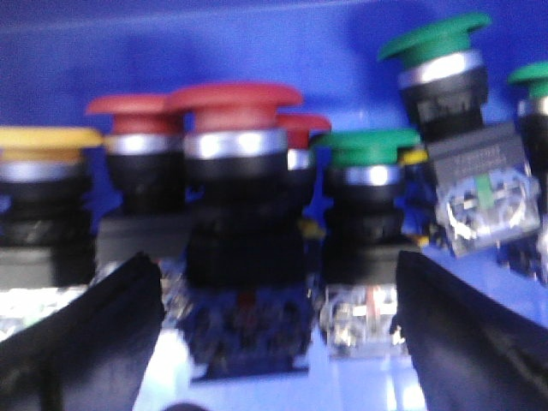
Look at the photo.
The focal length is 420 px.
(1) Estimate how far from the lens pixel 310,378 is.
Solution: 0.170 meters
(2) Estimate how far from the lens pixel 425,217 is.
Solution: 0.148 meters
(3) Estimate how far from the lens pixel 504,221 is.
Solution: 0.140 meters
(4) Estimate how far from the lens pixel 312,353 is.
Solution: 0.170 meters
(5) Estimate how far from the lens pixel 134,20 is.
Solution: 0.153 meters
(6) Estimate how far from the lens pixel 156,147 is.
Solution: 0.131 meters
